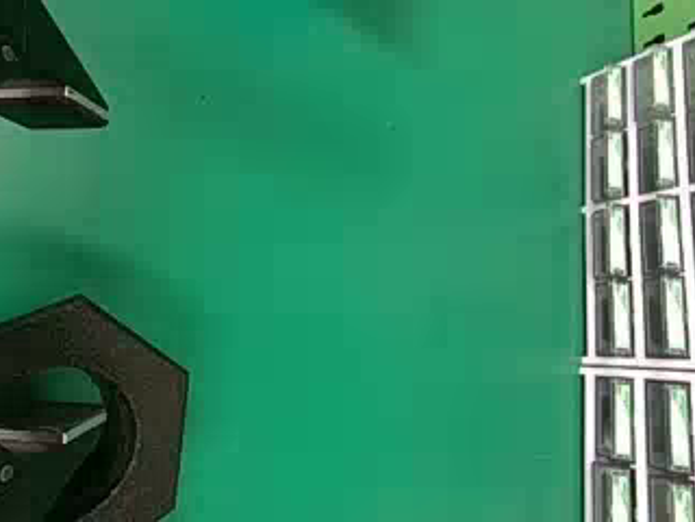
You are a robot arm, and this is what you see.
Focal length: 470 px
The spot at (637,392) sits 434 mm from the camera.
Relative to the camera, the spot at (413,312) sits at a depth of 334 mm.
Taking depth into account, the spot at (350,370) and the spot at (637,392) are 299 mm apart.
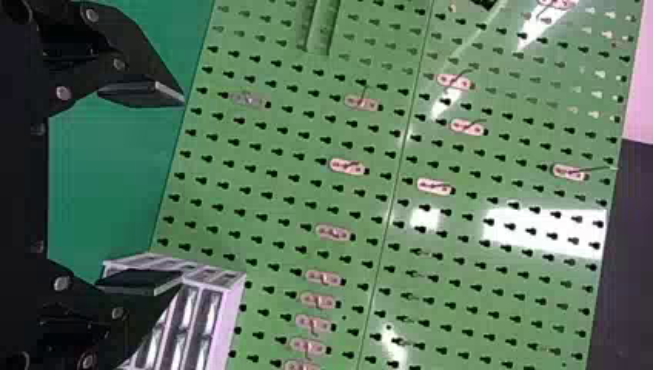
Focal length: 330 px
The spot at (638,244) sits 803 mm from the camera.
Relative to the camera, the spot at (277,182) sits at a depth of 737 mm.
Taking depth into account, the spot at (277,182) and the spot at (362,216) are 202 mm apart.
